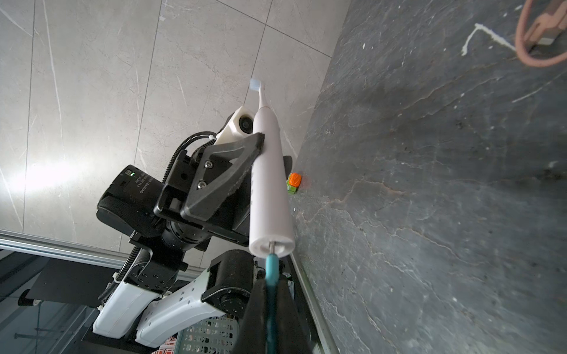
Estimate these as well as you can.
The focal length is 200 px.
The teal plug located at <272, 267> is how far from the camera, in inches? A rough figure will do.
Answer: Roughly 4 inches from the viewpoint.
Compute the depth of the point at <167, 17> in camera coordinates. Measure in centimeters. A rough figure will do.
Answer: It's roughly 49 centimeters from the lens.
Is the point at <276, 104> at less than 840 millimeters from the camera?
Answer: Yep
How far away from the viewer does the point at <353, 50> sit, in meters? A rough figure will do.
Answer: Somewhere near 0.39 meters.
